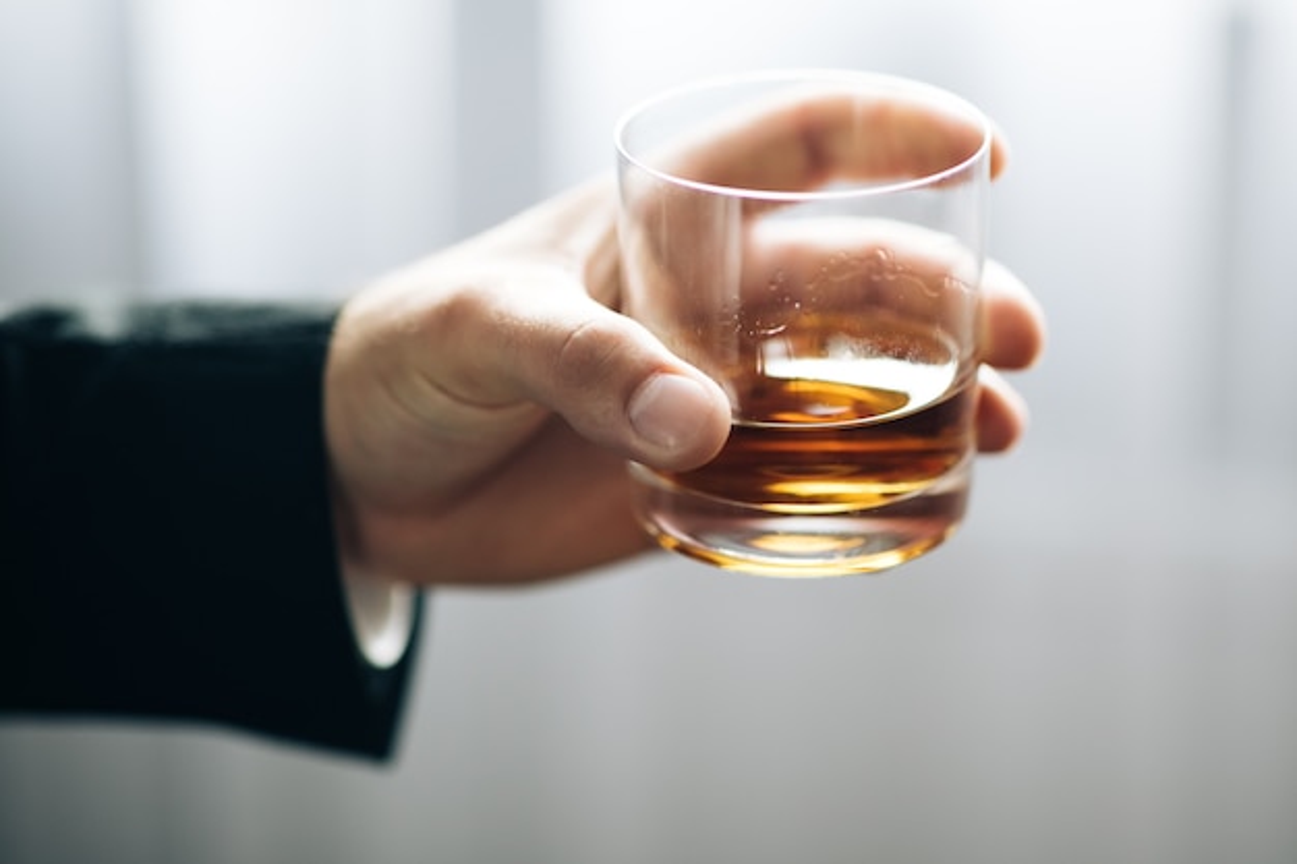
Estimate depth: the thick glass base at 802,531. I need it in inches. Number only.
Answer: 25.3
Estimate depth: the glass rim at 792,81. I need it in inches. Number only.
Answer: 26.8
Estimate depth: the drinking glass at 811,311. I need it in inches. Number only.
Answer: 24.4
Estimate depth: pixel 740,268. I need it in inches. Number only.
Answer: 24.2
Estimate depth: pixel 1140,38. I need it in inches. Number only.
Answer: 36.2
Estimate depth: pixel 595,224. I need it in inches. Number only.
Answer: 28.6
